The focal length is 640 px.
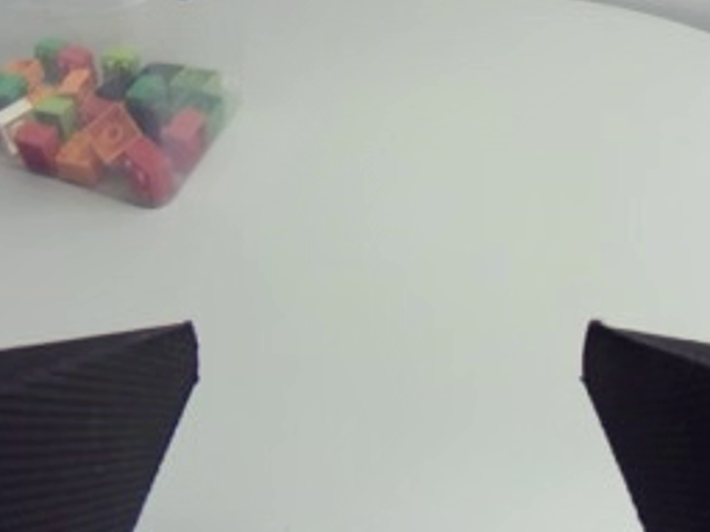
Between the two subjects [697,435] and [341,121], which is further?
[341,121]

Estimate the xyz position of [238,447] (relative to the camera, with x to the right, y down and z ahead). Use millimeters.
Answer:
(-59, 92, 309)

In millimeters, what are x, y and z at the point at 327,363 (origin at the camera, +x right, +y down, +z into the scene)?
(-15, 53, 342)

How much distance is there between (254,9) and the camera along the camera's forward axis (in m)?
0.604

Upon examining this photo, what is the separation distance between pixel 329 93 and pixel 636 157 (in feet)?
0.831

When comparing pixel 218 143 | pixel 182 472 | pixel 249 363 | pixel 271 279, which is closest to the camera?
pixel 182 472

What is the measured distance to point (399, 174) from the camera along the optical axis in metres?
0.443

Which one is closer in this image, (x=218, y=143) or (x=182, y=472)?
(x=182, y=472)

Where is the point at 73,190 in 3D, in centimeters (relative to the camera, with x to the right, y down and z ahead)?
(-20.6, -4.9, 42.9)

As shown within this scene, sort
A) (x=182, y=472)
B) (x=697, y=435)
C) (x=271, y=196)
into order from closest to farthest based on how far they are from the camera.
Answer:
(x=697, y=435), (x=182, y=472), (x=271, y=196)

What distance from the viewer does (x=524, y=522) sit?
0.921ft

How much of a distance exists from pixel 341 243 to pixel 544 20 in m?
0.373

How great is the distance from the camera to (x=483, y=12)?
606 millimetres

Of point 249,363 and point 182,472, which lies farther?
point 249,363

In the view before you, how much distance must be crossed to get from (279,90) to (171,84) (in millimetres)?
157

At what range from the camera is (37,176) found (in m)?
0.439

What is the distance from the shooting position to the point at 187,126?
40.5 centimetres

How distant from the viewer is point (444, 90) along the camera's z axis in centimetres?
51.1

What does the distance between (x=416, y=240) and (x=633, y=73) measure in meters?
0.308

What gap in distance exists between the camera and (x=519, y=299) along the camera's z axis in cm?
36.9

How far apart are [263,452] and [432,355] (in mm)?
107

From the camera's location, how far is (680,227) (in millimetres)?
407

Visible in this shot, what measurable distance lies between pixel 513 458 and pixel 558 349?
74mm
